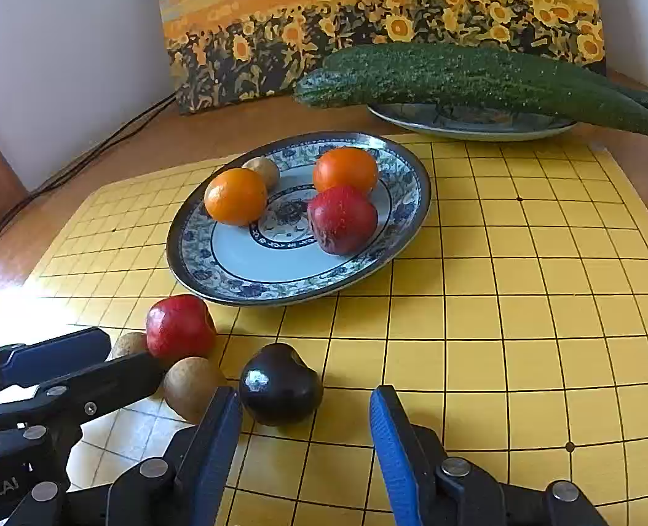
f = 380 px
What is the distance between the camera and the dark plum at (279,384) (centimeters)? 12.0 cm
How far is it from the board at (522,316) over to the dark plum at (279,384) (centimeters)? 10.3 cm
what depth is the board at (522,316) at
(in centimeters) 14.3 cm
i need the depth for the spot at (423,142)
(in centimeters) 25.1 cm
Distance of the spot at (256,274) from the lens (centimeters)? 18.7 cm
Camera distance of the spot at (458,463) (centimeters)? 7.9 cm
